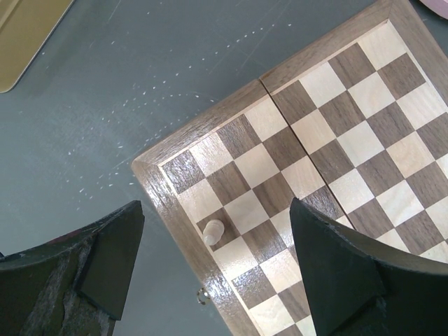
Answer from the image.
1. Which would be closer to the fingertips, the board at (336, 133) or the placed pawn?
The placed pawn.
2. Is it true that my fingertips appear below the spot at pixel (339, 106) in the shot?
Yes.
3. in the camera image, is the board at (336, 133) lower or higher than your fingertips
Higher.
